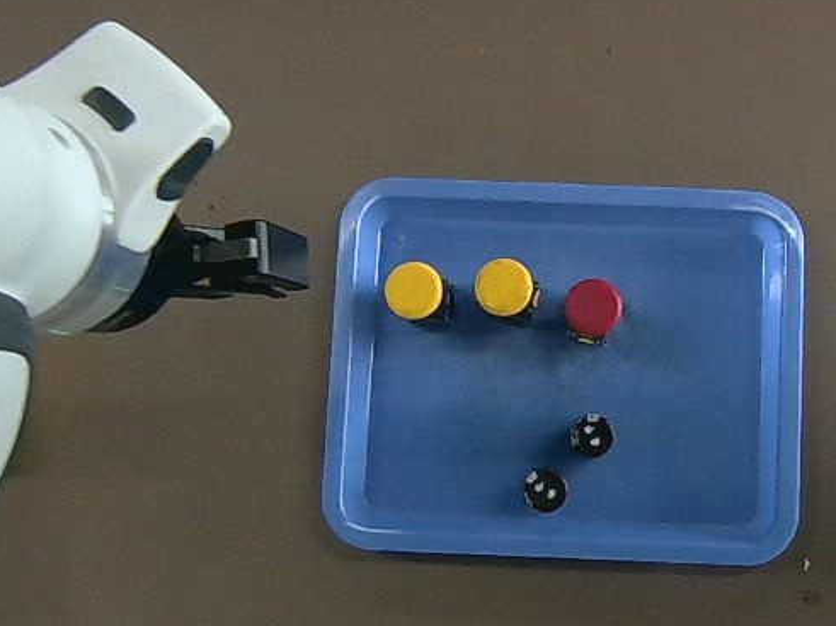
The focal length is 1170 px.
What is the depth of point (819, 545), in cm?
83.9
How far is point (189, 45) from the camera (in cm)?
88.1
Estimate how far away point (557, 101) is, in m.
0.88
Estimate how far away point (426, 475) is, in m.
0.84
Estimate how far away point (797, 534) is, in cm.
82.7
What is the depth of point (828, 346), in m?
0.85
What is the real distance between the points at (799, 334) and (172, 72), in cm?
49.5
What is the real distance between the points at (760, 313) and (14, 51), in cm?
59.2
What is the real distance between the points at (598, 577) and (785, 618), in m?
0.14
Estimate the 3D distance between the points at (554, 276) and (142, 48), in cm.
41.9
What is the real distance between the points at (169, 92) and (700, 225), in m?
0.46
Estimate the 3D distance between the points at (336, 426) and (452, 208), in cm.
17.7
